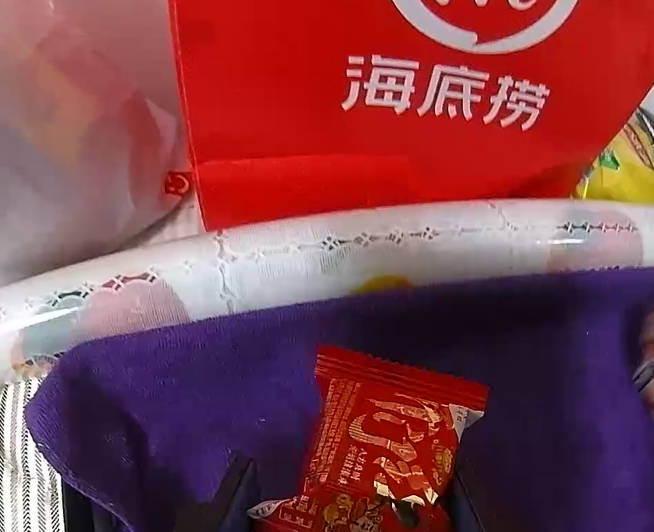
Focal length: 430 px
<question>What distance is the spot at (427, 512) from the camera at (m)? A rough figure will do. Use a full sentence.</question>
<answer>Seen from the camera, the spot at (427, 512) lies at a depth of 0.08 m.</answer>
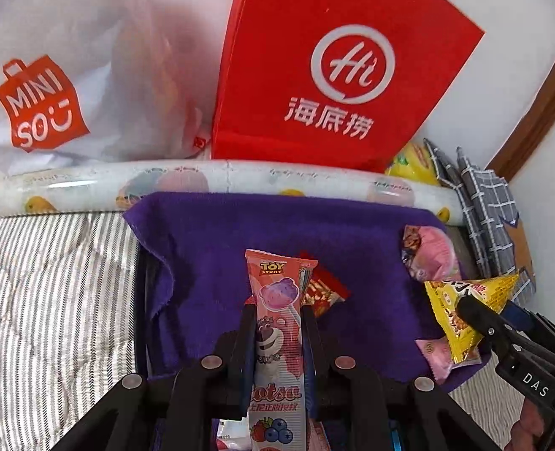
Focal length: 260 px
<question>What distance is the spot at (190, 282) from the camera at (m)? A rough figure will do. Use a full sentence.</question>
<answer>Seen from the camera, the spot at (190, 282) lies at a depth of 0.19 m.</answer>
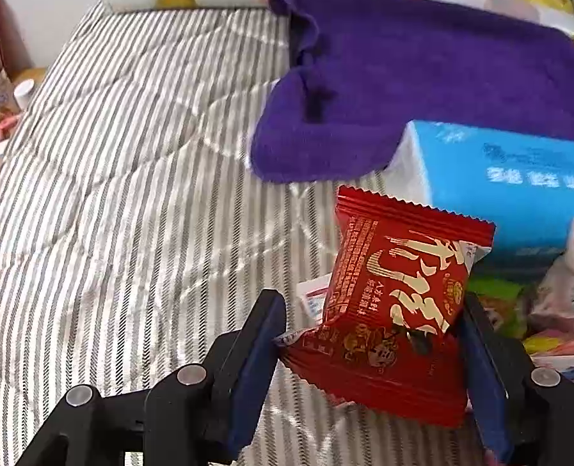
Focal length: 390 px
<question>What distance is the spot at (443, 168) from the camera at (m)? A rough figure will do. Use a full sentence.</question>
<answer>Seen from the camera, the spot at (443, 168) lies at a depth of 0.19 m.</answer>
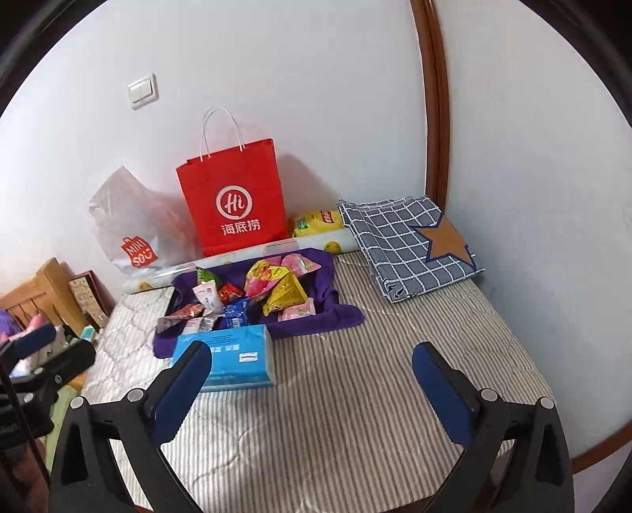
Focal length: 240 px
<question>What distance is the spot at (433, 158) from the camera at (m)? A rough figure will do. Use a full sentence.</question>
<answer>Seen from the camera, the spot at (433, 158) lies at a depth of 0.61 m.</answer>
